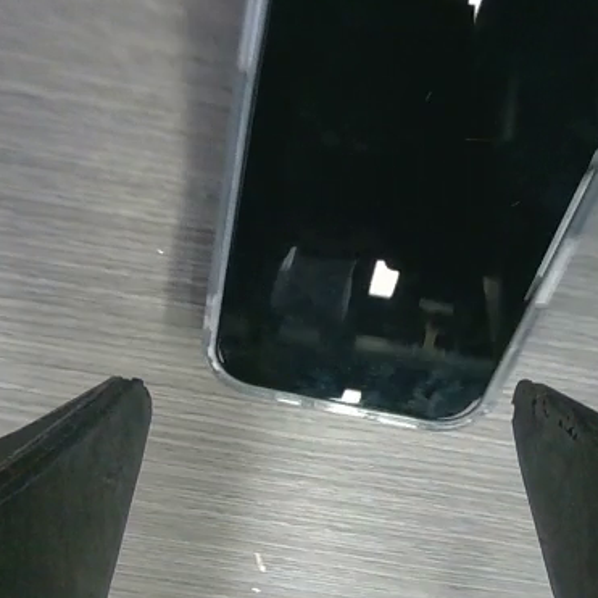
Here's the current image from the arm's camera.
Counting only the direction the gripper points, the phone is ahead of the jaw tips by 1.2 inches.
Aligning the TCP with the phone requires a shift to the right.
